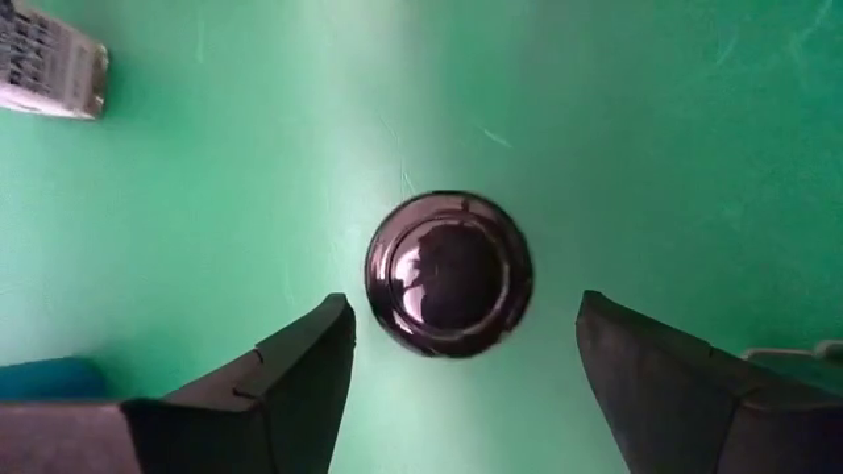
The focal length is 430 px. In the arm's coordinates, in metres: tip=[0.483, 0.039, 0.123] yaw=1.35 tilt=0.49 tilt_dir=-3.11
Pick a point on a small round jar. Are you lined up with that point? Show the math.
Small round jar: pixel (449, 273)
Where the gripper would land: (465, 315)
Offset right in the image ≈ -0.005 m
Offset up in the image ≈ 0.011 m
Image right, in the arm's axes = (cos(yaw), sin(yaw)) = (cos(1.35), sin(1.35)) = (0.219, 0.976)
Image up, in the arm's axes = (-sin(yaw), cos(yaw)) = (-0.976, 0.219)
Move = offset right × image right + offset up × image up = -0.005 × (0.219, 0.976) + 0.011 × (-0.976, 0.219) = (-0.012, -0.002) m
Goal = tip + move = (0.483, 0.039) + (-0.012, -0.002) = (0.471, 0.037) m
Distance to move = √((-0.012)² + (-0.002)²) = 0.012 m
Lined up (within 0.02 m)? 0.012 < 0.02, so yes
